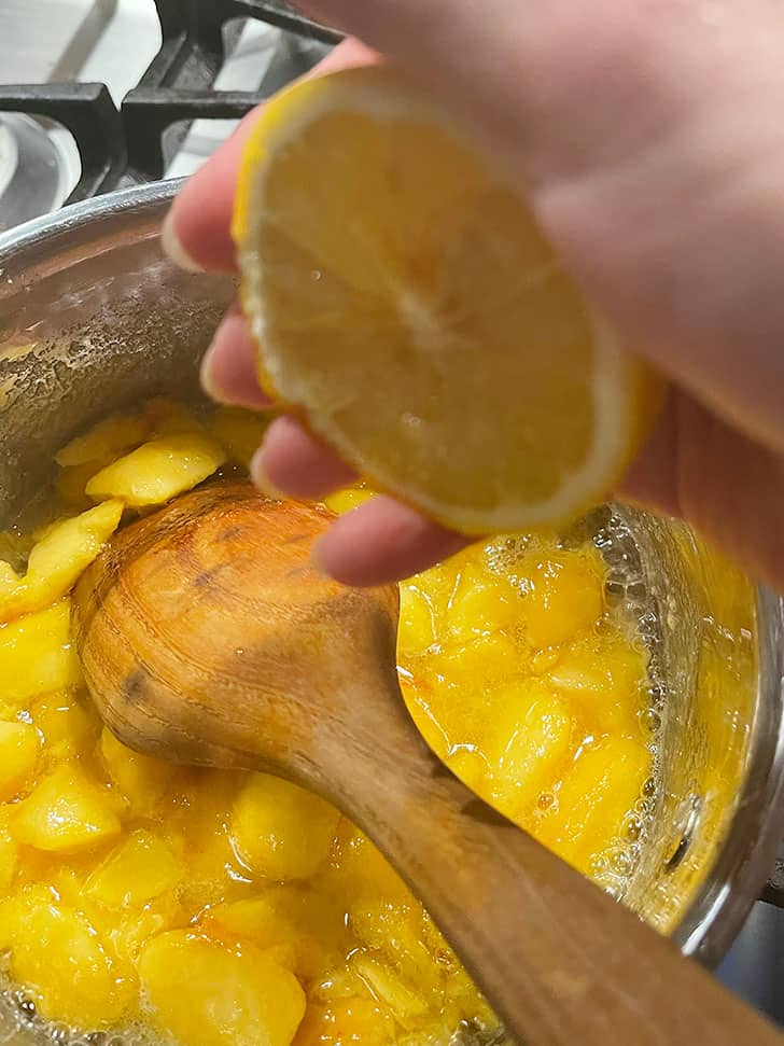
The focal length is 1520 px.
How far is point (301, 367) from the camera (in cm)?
21.2
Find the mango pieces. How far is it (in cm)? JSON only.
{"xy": [158, 470], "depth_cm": 30.4}
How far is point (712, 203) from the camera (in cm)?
17.0
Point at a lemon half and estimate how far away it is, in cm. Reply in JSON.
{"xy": [427, 312], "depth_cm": 20.3}
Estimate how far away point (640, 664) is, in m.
0.305
